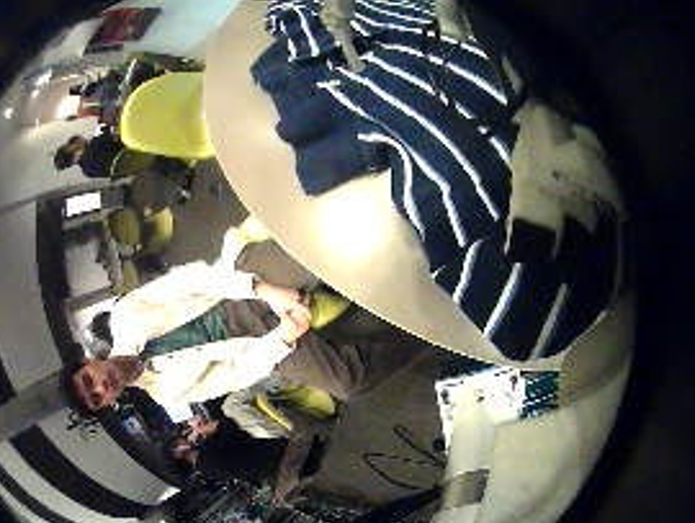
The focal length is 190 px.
**Question:** how far is it point (x=248, y=189) to point (x=356, y=212)
Answer in mm. Tell me briefly.
**Answer:** Estimated: 160 millimetres.

**Question:** Report the depth value at point (x=356, y=212). Answer in mm. Tell me briefly.
**Answer:** Depth: 198 millimetres.

**Question:** camera to point (x=348, y=194) distance pls
Answer in mm. Tell me briefly.
**Answer:** 198 millimetres, roughly.

**Question:** depth from camera for point (x=305, y=403)
Answer in mm. Tell me briefly.
**Answer:** Roughly 1191 millimetres from the viewpoint.

**Question:** What's the distance to point (x=248, y=189) from the camera position, in mm? Tell me briefly.
**Answer:** Approximately 244 millimetres.

**Question:** closer one? point (x=382, y=403) / point (x=145, y=264)
Answer in a sentence.
**Answer:** That's point (x=382, y=403).

**Question:** need distance point (x=145, y=264) to point (x=382, y=403)
Answer in mm. Answer in a sentence.
**Answer:** I'd say 3739 millimetres.

**Question:** How far is point (x=361, y=418) from me, looking through this camera, in mm? Tell me briefly.
**Answer:** Roughly 1119 millimetres from the viewpoint.

